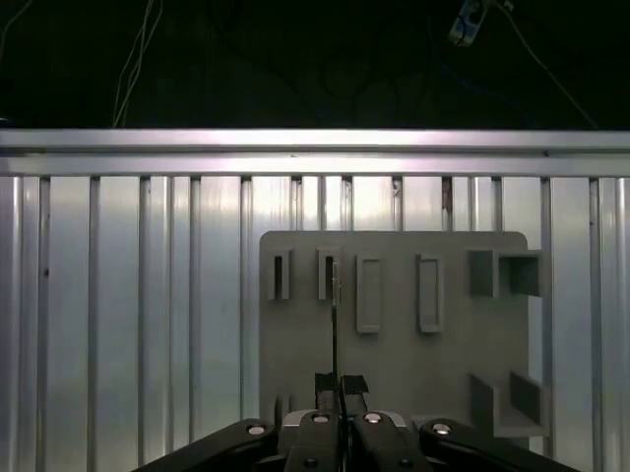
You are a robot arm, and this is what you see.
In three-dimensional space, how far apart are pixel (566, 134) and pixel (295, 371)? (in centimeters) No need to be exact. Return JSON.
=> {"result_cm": 29}
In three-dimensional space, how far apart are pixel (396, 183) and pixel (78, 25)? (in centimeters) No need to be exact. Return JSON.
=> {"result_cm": 130}
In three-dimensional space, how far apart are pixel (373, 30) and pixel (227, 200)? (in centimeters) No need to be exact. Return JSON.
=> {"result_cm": 107}
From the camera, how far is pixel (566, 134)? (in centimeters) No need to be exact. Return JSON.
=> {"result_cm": 31}
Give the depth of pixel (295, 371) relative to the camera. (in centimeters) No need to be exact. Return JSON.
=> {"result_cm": 30}
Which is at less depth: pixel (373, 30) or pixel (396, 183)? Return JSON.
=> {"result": "pixel (396, 183)"}
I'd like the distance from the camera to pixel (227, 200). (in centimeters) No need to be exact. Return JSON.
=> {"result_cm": 31}
